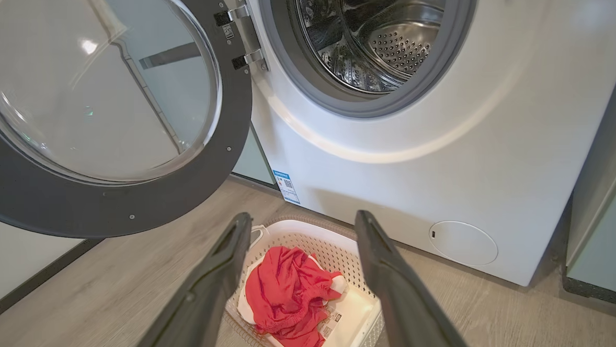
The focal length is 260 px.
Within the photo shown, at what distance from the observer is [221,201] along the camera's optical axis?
3.052ft

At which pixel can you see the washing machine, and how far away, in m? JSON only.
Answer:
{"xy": [437, 146], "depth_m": 0.380}

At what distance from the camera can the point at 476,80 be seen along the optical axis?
1.020ft

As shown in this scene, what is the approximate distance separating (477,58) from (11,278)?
1401mm

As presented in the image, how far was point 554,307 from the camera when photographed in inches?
16.60

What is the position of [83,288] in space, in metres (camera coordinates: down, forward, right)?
(0.352, 0.736, -0.689)

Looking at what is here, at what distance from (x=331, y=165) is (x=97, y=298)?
0.75m

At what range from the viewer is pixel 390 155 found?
1.491 ft

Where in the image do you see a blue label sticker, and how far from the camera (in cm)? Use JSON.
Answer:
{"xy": [285, 187], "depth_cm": 74.2}

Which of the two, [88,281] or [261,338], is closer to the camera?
[261,338]

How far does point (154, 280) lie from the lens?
0.69 meters

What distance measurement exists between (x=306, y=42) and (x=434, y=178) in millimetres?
338

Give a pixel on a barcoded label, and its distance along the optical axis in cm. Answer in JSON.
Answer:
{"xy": [334, 317], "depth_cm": 47.8}

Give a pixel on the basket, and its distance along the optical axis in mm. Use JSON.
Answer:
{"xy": [327, 240], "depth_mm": 507}

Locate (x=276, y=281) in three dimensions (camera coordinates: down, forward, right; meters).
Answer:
(0.188, 0.442, -0.055)

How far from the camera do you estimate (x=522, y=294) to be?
450 mm

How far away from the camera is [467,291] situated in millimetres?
478

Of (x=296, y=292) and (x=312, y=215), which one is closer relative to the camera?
(x=296, y=292)

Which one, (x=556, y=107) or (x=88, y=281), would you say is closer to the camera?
(x=556, y=107)

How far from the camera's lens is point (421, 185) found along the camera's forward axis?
43.7cm

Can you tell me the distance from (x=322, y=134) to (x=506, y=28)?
0.33 metres
